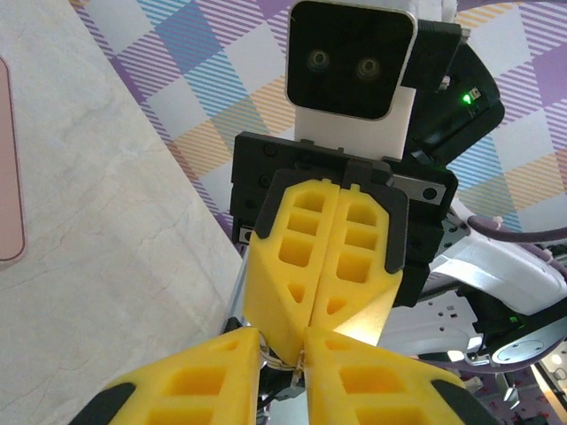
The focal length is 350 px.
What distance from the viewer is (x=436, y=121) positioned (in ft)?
0.661

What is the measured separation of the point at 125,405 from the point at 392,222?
9.8 cm

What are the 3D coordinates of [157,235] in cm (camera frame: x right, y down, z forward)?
(-17.2, 3.0, 49.3)

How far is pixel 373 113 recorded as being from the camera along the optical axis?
0.135 meters

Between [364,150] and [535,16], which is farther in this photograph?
[535,16]

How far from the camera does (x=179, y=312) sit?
18.33 inches

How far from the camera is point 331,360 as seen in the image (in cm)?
7.0

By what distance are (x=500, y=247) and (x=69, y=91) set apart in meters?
0.527

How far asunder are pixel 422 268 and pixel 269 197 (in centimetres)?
8.6

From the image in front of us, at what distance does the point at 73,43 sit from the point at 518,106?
0.725m

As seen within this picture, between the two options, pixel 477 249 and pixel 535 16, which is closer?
pixel 477 249

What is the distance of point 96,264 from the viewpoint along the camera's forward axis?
37.6 cm

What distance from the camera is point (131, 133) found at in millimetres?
540

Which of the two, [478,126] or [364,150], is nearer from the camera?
[364,150]

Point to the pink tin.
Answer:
(7,177)

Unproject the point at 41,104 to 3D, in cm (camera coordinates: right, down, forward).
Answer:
(-27.6, -12.8, 40.0)

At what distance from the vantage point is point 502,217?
688mm

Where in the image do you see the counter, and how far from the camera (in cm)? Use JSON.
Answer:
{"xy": [106, 221], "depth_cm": 41.7}

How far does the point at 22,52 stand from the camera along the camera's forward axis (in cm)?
40.8
